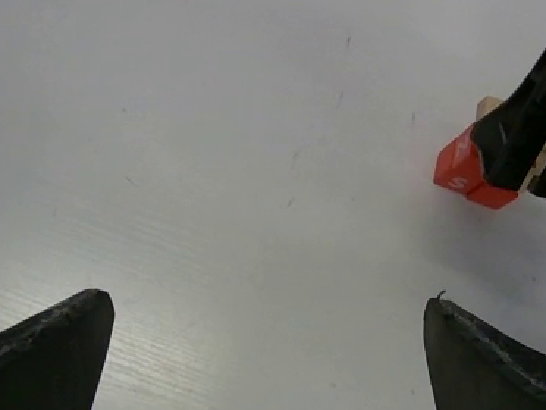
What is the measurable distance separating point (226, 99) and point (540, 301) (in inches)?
11.58

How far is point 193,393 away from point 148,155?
172mm

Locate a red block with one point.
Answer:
(471,168)

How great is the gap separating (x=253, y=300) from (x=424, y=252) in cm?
14.0

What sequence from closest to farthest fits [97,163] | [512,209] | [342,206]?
[97,163] → [342,206] → [512,209]

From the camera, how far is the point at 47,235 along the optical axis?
1.279 feet

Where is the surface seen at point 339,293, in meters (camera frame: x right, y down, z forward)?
(0.049, 0.064, 0.416)

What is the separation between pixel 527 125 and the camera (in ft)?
1.003

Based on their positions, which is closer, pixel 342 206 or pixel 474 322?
pixel 474 322

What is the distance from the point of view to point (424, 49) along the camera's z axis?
511 millimetres

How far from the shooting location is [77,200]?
40.3cm

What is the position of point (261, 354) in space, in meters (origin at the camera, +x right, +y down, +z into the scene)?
(-0.007, 0.103, 0.389)

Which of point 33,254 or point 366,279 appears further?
point 366,279

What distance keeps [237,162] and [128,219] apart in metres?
0.091

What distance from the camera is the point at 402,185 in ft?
1.503

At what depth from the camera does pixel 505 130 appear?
0.341 metres

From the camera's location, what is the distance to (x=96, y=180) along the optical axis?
41.0 cm

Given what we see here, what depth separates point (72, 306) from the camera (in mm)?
130
